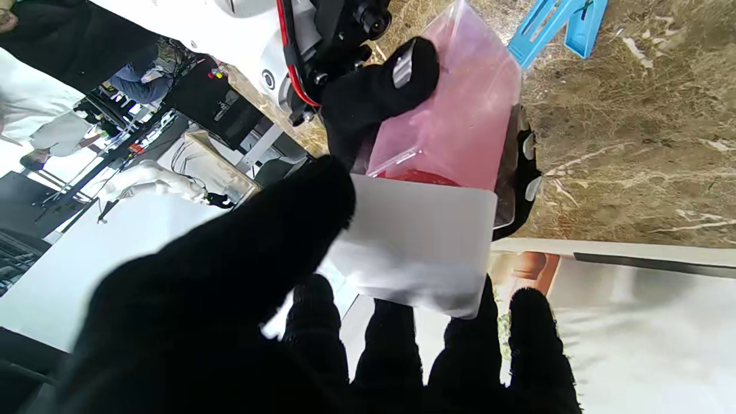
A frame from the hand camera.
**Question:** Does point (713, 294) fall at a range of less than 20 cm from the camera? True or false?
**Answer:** false

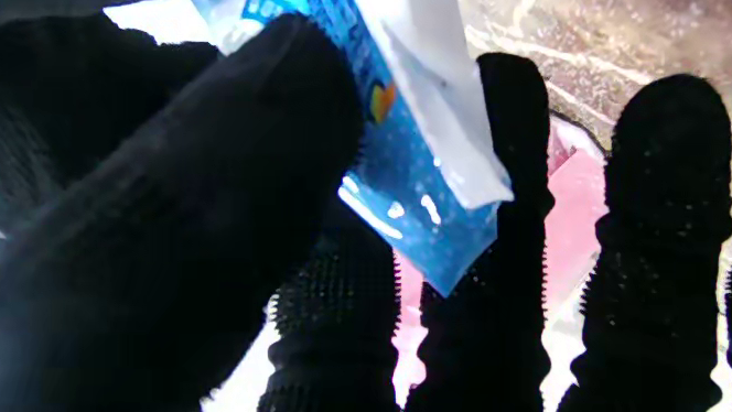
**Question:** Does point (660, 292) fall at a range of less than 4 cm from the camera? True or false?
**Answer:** false

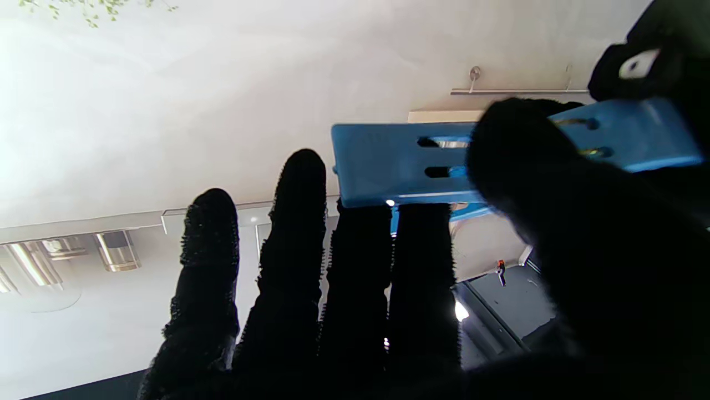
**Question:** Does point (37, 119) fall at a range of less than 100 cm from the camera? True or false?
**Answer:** true

